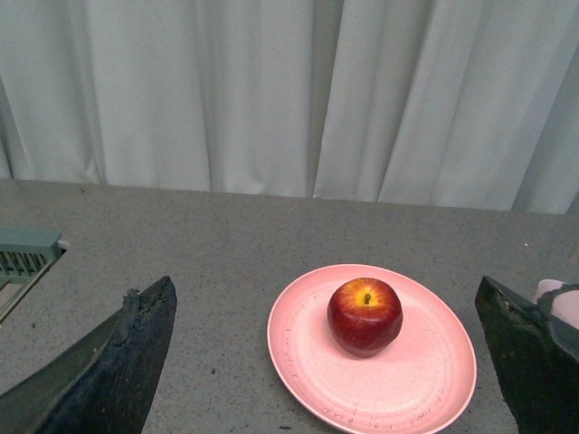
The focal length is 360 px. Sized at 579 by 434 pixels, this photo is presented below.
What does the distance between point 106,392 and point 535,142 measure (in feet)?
2.48

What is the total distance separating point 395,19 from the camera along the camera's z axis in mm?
533

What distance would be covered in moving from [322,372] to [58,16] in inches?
25.49

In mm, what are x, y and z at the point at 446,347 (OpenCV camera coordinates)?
(179, 142, 408)

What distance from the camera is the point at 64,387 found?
61 millimetres

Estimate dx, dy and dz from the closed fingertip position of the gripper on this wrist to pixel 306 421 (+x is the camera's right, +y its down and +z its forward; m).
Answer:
(0.006, 0.172, 0.242)

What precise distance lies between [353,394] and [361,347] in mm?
47

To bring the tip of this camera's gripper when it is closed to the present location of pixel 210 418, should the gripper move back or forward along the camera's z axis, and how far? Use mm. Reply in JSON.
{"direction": "forward", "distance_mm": 241}

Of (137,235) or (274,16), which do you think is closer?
(274,16)

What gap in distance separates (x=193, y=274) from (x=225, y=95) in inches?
11.94

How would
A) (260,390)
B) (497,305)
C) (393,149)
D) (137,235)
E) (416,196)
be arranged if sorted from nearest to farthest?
(497,305) < (260,390) < (137,235) < (393,149) < (416,196)

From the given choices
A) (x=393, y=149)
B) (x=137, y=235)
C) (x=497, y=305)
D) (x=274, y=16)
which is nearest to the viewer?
(x=497, y=305)

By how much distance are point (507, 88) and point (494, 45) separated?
0.239 feet

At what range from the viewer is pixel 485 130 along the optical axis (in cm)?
62.0

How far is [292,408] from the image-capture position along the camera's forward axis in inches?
13.96

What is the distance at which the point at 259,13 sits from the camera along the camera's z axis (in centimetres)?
53.1

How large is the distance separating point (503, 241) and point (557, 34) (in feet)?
1.08

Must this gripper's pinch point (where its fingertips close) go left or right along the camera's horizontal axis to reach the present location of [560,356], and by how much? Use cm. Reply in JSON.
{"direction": "right", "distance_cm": 4.4}

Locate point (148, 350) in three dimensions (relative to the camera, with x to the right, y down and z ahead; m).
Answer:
(-0.032, 0.029, 0.083)

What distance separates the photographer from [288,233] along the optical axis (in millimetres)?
607

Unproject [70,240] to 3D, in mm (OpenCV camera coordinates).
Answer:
(-346, 29, 566)

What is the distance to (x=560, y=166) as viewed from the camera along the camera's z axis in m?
0.67

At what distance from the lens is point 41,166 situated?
0.70 metres

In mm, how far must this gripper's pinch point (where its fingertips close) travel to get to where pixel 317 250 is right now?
470

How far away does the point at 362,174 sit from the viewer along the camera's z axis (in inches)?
26.75

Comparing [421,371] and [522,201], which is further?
[522,201]

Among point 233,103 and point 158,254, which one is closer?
point 158,254
